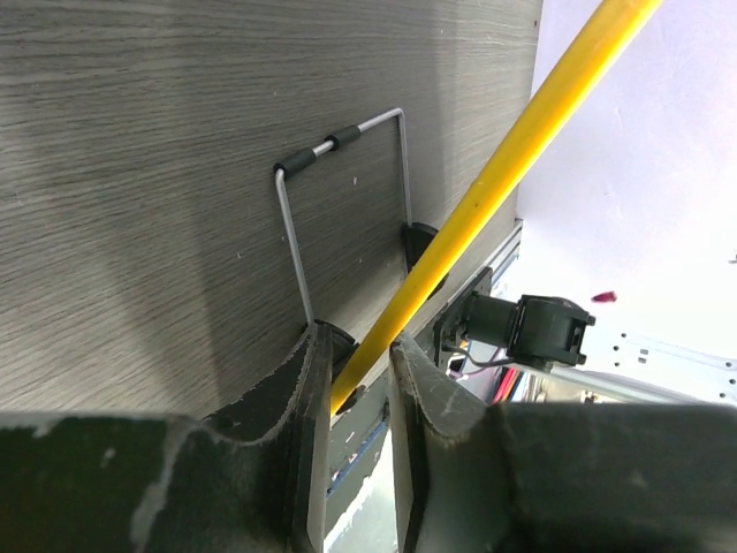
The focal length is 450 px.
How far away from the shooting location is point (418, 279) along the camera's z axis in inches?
4.58

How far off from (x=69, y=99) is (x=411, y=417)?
5.95 inches

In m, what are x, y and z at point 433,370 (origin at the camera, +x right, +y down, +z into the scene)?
(0.015, 0.021, 0.104)

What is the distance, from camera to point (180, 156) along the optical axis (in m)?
0.191

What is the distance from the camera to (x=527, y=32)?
1.999 feet

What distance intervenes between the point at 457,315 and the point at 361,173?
11.80 inches

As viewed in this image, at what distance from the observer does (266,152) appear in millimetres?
234

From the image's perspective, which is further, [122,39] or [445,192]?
[445,192]

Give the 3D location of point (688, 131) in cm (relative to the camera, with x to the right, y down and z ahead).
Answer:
(45.9, -21.2, 64.4)

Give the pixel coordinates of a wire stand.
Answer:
(299, 161)

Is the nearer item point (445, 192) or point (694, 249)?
point (445, 192)

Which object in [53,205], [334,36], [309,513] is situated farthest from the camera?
[334,36]

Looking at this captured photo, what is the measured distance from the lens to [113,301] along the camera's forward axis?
17.8cm

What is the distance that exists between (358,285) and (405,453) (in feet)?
0.803

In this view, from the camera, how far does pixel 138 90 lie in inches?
6.66

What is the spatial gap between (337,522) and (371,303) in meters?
0.203

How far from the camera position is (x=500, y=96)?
1.843ft

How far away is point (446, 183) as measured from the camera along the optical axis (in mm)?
463
